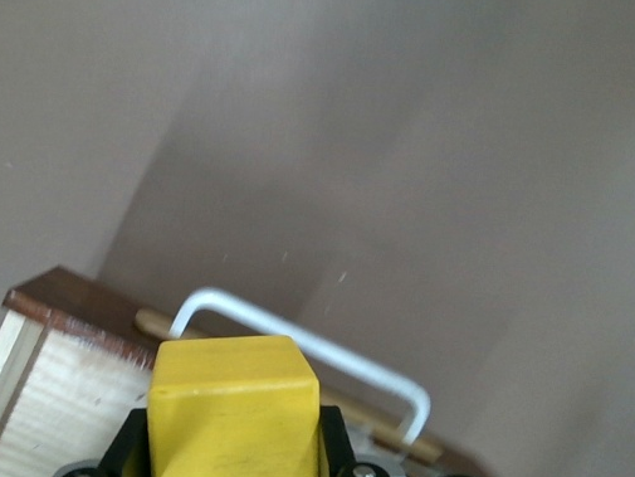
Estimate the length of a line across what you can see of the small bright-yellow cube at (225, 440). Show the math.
True size ≈ 4.9 cm
Opposite edges: (150, 445), (320, 435)
Apparent size = √((320 − 150)² + (445 − 435)²) = 170 px
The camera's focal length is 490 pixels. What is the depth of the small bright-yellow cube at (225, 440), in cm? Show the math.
Distance from the camera = focal length × true size ÷ apparent size = 490 × 4.9 ÷ 170 = 14.1 cm
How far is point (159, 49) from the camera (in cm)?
38.2
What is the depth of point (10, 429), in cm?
30.8
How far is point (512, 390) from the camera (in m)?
0.469
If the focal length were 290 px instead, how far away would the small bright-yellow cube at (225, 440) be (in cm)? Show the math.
Distance from the camera = focal length × true size ÷ apparent size = 290 × 4.9 ÷ 170 = 8.4 cm
